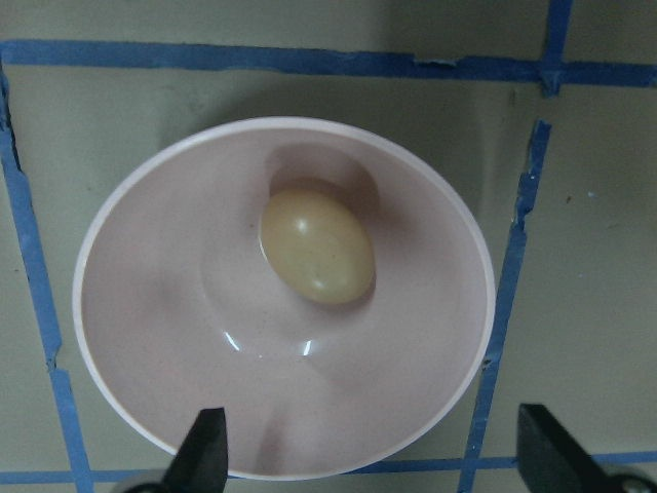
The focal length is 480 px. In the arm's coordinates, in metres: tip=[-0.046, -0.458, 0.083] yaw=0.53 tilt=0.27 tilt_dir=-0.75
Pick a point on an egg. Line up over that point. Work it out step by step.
Egg: pixel (315, 243)
Where the gripper would land: (344, 305)
Offset right in the image ~ -0.014 m
Offset up in the image ~ 0.043 m
Image right, in the arm's axes = (cos(yaw), sin(yaw)) = (cos(0.53), sin(0.53)) = (0.863, 0.506)
Image up, in the arm's axes = (-sin(yaw), cos(yaw)) = (-0.506, 0.863)
Move = offset right * image right + offset up * image up = -0.014 * (0.863, 0.506) + 0.043 * (-0.506, 0.863) = (-0.034, 0.030) m
New position = tip + move = (-0.046, -0.458) + (-0.034, 0.030) = (-0.080, -0.428) m
Distance to move = sqrt((-0.034)**2 + 0.030**2) = 0.045 m
Lined up to begin with (within 0.02 m)? 0.045 >= 0.02, so no
